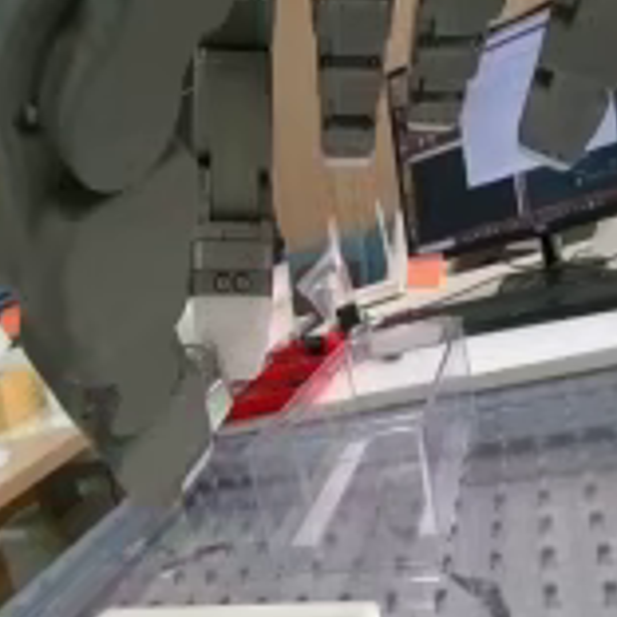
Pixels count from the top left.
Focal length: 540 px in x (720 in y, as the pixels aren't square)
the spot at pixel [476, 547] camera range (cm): 28
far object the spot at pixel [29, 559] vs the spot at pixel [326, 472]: spot at pixel [29, 559]
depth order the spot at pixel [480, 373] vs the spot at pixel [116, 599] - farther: spot at pixel [480, 373]
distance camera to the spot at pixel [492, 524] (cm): 30
